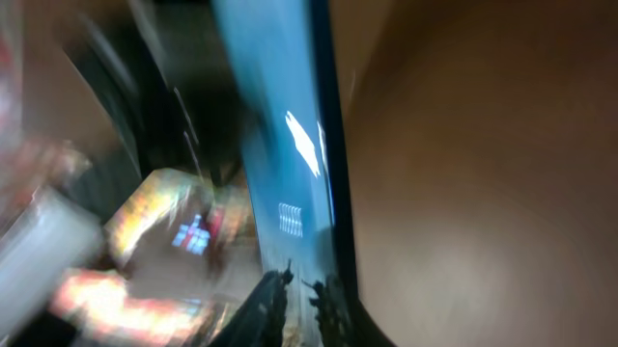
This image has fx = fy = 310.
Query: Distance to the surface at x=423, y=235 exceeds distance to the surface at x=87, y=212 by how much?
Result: 15.1 cm
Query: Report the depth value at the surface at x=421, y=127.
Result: 48.0 cm
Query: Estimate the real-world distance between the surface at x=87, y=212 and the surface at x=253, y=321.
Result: 24.8 cm
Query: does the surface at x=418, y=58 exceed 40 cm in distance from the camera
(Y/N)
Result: Y
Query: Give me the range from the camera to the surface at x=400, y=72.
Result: 60.2 cm
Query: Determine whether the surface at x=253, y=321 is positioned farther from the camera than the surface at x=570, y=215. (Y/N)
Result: N
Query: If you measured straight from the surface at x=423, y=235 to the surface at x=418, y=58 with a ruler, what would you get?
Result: 32.4 cm
